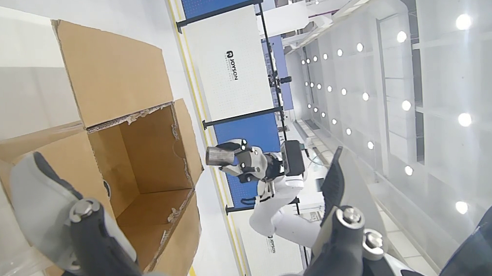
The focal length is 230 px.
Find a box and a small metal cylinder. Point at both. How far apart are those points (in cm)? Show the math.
Box: pixel (132, 144), depth ≈ 58.9 cm
Small metal cylinder: pixel (215, 155), depth ≈ 45.7 cm
Difference across the image ≈ 21.5 cm
Depth difference = 58.9 − 45.7 = 13.2 cm
Straight-line distance = √(difference across the image² + depth difference²) = √(21.5² + 13.2²) = 25.2 cm
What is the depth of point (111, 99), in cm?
31.0
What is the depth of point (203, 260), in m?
2.634
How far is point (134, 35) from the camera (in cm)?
199.3
